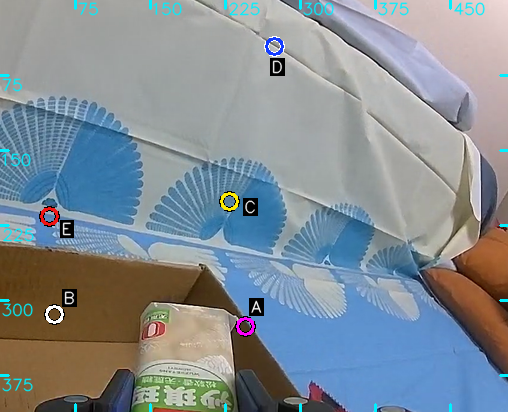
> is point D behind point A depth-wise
Yes.
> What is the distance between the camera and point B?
36 cm.
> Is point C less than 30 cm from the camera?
No.
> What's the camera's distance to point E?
57 cm.
